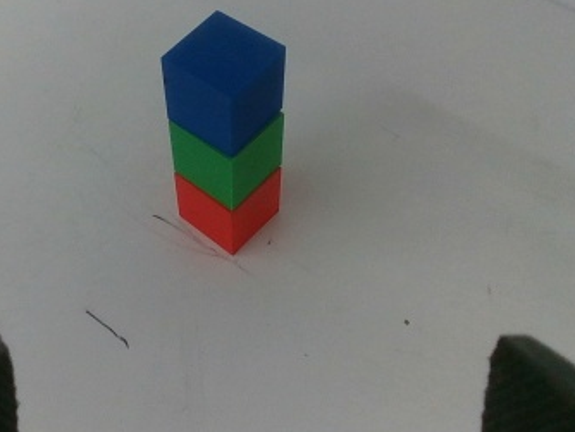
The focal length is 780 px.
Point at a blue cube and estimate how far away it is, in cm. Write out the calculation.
Location: (222, 66)
Edge pixels: (172, 48), (275, 113)
Apparent size = √((275 − 172)² + (113 − 48)²) = 122 px
True size ≈ 6.9 cm
Distance from the camera = focal length × true size / apparent size = 780 × 6.9 / 122 = 44.1 cm
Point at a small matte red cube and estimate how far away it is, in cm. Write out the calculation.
Location: (231, 228)
Edge pixels: (181, 215), (277, 210)
Apparent size = √((277 − 181)² + (215 − 210)²) = 96 px
True size ≈ 6.6 cm
Distance from the camera = focal length × true size / apparent size = 780 × 6.6 / 96 = 53.6 cm
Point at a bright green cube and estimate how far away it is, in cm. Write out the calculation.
Location: (228, 178)
Edge pixels: (174, 168), (281, 159)
Apparent size = √((281 − 174)² + (168 − 159)²) = 107 px
True size ≈ 6.7 cm
Distance from the camera = focal length × true size / apparent size = 780 × 6.7 / 107 = 48.8 cm
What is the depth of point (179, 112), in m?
0.44
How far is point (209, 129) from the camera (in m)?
0.43
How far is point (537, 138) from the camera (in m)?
0.58
